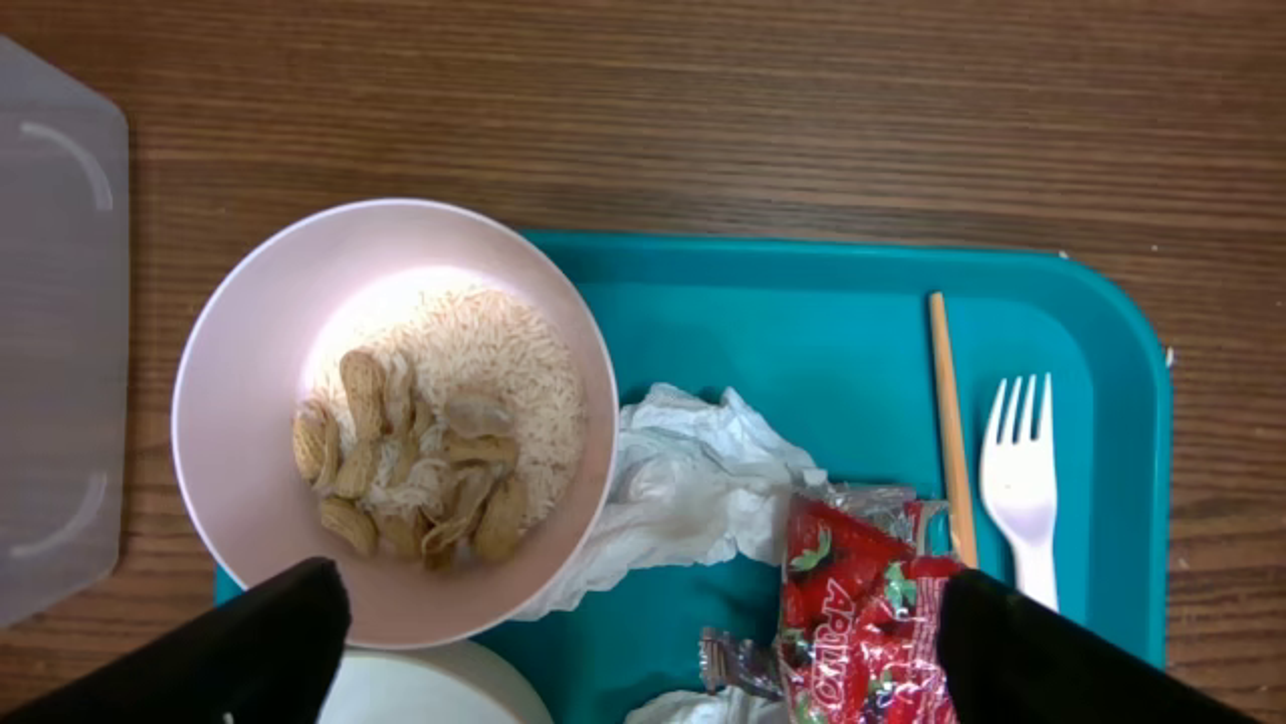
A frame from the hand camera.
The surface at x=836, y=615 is 0.052 meters above the tabletop.
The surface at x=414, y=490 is 0.018 meters above the tabletop.
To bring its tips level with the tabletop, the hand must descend 0.128 meters.
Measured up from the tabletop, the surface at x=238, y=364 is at 0.037 meters.
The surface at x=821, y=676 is 0.051 meters above the tabletop.
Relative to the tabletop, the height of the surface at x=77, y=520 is 0.023 meters.
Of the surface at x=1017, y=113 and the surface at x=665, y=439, the surface at x=1017, y=113 is lower.
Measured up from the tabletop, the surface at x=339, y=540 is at 0.019 meters.
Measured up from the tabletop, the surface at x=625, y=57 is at 0.000 meters.
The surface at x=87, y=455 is 0.019 meters above the tabletop.
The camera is 0.223 meters above the tabletop.
